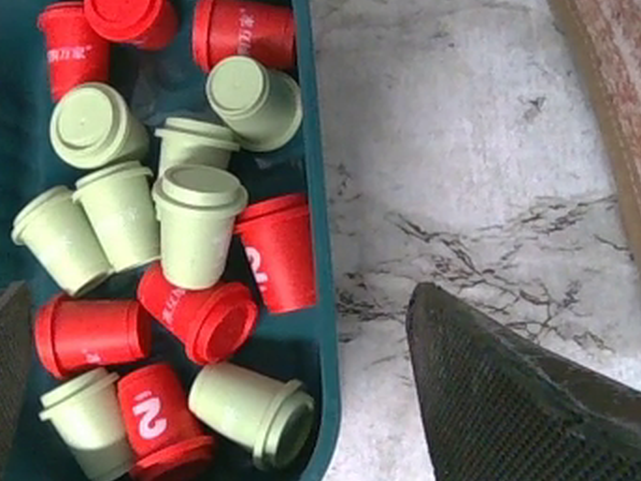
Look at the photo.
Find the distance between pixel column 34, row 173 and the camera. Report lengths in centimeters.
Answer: 33.8 centimeters
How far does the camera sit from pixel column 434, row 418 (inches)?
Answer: 5.3 inches
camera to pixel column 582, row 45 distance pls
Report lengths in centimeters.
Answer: 29.7 centimeters
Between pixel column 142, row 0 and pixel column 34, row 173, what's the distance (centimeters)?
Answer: 10.1 centimeters
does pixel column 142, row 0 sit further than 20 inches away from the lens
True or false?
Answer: false
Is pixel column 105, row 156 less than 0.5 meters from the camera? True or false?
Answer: true
